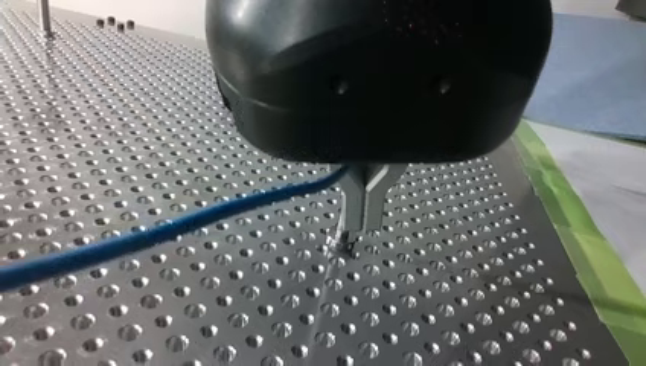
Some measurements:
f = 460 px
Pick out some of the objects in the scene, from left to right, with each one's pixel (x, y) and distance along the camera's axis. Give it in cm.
blue sheet: [593, 80], 80.4 cm
green tape: [614, 295], 28.8 cm

